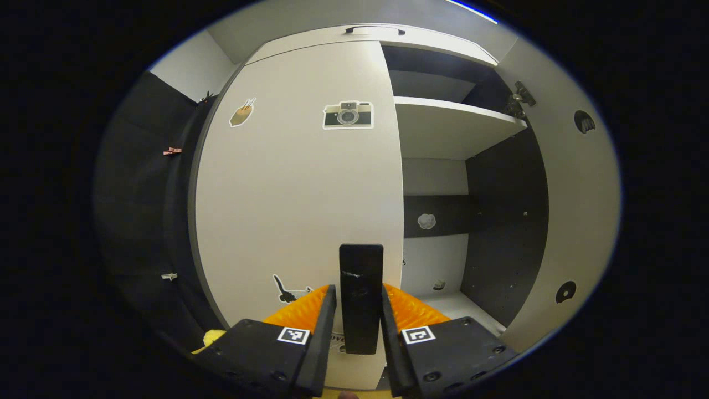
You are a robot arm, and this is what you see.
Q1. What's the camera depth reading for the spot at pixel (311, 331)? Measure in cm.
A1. 6.5 cm

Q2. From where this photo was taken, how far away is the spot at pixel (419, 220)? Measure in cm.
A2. 42.9 cm

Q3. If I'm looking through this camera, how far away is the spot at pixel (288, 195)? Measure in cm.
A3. 16.0 cm

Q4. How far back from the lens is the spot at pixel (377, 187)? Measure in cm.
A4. 15.3 cm

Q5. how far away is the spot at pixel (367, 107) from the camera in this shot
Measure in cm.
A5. 15.9 cm

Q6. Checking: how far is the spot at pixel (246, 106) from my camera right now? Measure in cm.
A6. 17.4 cm

